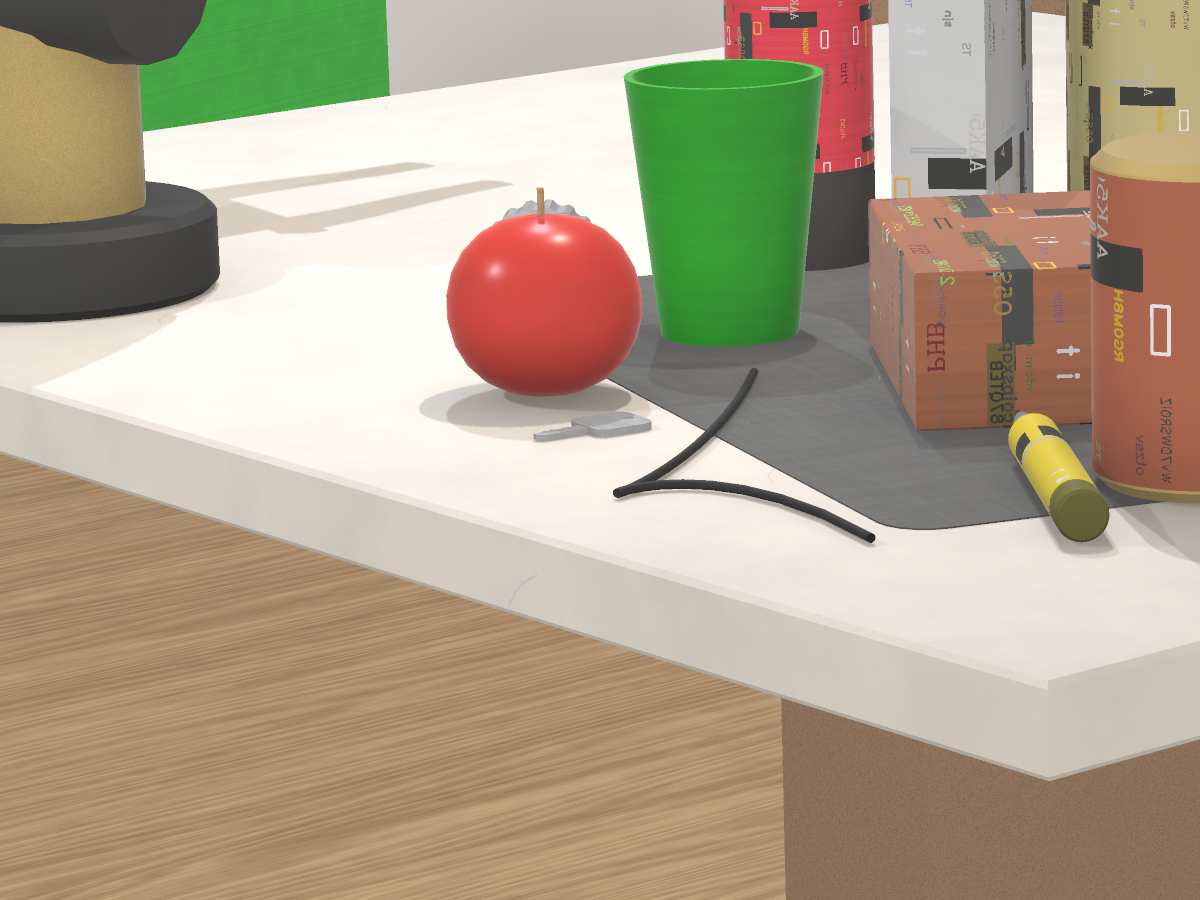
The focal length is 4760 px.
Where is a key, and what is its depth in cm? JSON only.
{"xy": [600, 426], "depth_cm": 164.8}
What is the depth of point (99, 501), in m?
5.600
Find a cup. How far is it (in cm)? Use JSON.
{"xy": [726, 193], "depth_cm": 176.4}
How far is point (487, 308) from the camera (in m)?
1.678
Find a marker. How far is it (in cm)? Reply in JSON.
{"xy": [1058, 477], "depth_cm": 149.6}
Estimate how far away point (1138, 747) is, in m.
1.355
